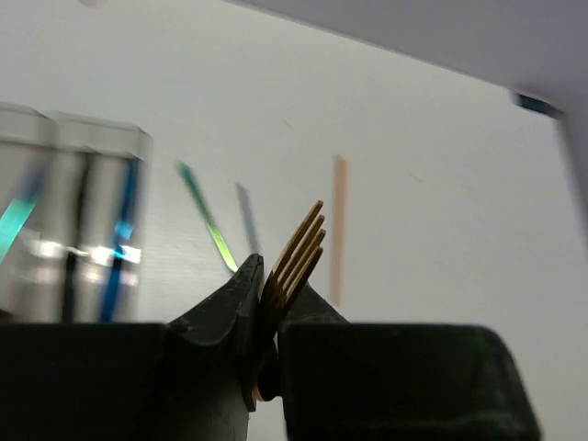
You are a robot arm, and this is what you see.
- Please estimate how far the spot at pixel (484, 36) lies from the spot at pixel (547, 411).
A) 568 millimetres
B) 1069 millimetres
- A) 568 millimetres
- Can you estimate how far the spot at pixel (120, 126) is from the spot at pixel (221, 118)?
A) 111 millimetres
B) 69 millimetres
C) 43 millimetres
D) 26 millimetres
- A) 111 millimetres
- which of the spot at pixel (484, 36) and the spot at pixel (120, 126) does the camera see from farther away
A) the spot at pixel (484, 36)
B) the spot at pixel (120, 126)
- A) the spot at pixel (484, 36)
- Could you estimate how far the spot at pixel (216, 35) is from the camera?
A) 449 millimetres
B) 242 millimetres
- A) 449 millimetres
